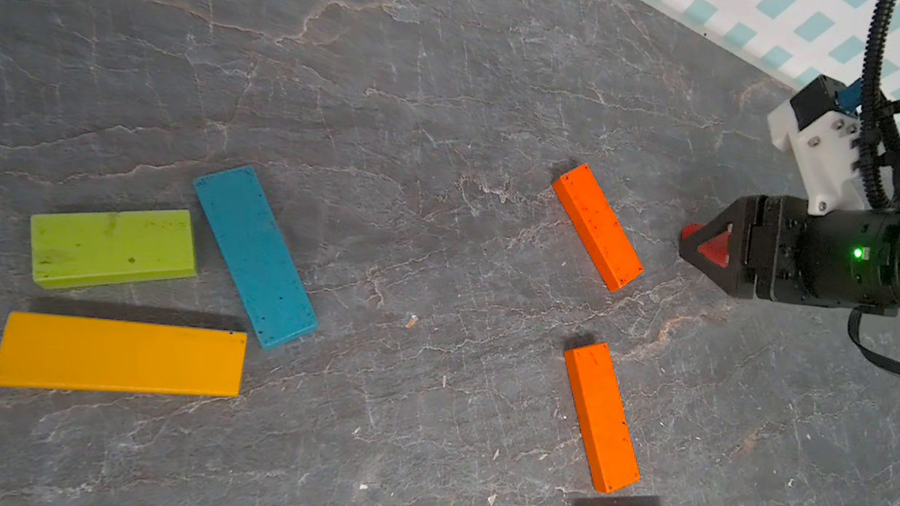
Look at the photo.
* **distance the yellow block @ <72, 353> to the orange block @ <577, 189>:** 29.8 centimeters.
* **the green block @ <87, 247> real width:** 3.1 centimeters.
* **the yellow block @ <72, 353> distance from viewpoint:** 21.1 centimeters.
